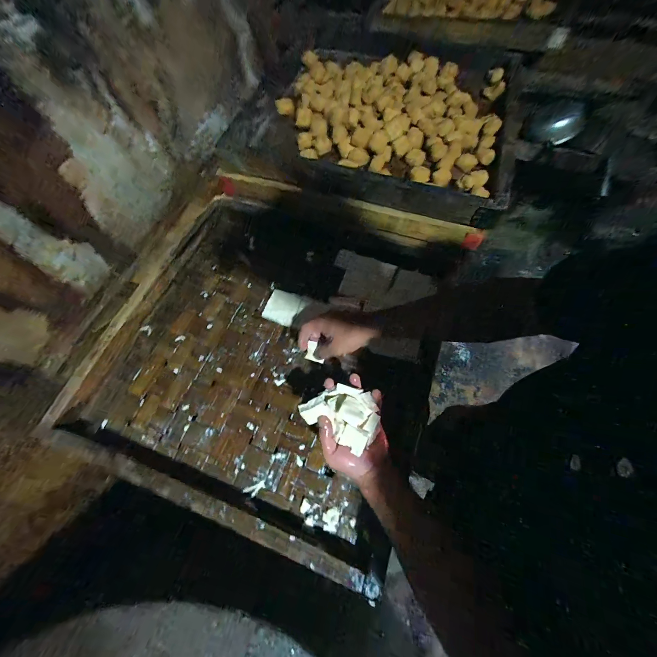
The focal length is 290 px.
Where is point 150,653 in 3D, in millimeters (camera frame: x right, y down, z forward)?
(-314, 574, 512)

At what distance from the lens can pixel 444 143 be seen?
642 mm

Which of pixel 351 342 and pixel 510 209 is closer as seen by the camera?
pixel 351 342

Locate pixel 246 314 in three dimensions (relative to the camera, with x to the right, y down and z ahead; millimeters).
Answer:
(-179, -29, 629)

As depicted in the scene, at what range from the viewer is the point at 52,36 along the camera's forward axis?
58.3 centimetres

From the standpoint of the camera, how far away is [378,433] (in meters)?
0.448

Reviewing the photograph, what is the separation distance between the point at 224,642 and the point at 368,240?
0.816 meters

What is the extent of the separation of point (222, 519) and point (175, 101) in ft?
3.744

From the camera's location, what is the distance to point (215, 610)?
0.540m

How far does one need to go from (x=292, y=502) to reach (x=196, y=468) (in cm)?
17.3

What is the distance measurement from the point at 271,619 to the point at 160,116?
50.70 inches

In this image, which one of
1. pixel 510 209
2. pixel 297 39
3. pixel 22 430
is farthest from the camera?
pixel 297 39

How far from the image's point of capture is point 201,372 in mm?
570

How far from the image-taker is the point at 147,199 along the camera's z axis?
0.894m

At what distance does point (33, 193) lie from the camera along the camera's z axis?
655mm

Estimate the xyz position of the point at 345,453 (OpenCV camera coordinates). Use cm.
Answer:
(2.4, 17.9, 41.3)

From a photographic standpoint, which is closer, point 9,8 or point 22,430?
point 9,8

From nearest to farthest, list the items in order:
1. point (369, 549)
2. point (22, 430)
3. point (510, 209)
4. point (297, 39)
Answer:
point (369, 549), point (510, 209), point (22, 430), point (297, 39)

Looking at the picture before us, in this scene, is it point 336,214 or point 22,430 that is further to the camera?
point 22,430

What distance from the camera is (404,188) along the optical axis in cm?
56.8

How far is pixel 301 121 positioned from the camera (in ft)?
2.352

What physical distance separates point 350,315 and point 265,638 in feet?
1.990
